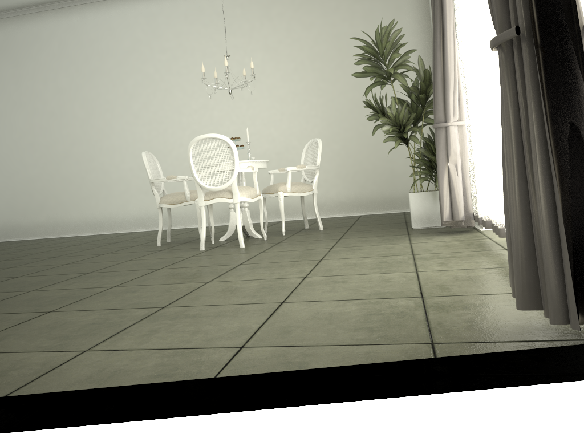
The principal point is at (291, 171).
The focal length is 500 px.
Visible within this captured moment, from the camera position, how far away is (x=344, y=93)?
25.0 feet

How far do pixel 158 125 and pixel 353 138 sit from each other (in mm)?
3185

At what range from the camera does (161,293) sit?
274 cm

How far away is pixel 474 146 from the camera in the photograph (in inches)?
156

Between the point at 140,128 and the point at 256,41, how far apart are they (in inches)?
94.0

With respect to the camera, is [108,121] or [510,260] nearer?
[510,260]

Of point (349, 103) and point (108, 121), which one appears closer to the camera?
point (349, 103)

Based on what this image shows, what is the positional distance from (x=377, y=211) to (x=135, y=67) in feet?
15.0

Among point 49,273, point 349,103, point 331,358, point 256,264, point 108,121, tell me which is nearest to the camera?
point 331,358

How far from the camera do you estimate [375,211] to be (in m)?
7.50

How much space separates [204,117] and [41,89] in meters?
3.03

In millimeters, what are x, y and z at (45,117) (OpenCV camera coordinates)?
(-4228, -921, 8650)

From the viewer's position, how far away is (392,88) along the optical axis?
24.5 ft

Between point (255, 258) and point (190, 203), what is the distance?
1819 millimetres

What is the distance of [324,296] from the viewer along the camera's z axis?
2.33m

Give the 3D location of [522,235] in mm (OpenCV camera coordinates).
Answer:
(728, 204, 1593)

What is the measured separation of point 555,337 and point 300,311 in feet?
3.14

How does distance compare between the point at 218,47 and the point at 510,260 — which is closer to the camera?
the point at 510,260

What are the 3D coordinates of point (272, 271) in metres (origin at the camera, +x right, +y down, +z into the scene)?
(-0.12, 0.63, 3.15)

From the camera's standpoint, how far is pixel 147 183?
8253 millimetres

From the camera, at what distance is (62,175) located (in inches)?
338

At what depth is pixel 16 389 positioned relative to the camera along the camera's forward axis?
4.84 feet

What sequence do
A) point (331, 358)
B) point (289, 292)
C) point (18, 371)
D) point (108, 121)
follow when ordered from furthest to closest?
point (108, 121)
point (289, 292)
point (18, 371)
point (331, 358)
